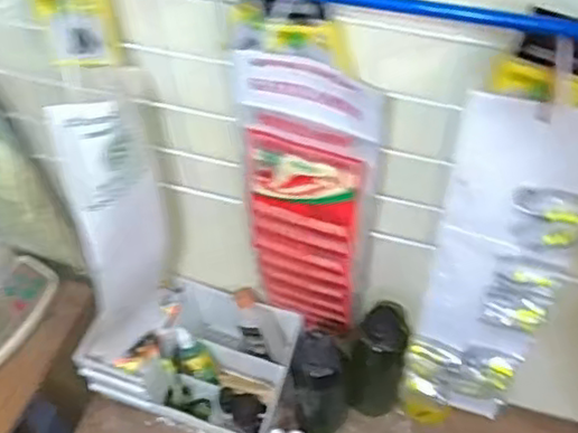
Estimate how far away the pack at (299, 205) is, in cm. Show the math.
Edge pixels: (308, 57), (308, 324)
Actual span ≈ 24.6 cm
Apparent span = 324 - 57 = 267 px
Focal length ≈ 730 px
Depth = focal length * actual span / apparent span = 730 * 24.6 / 267 = 67.3 cm
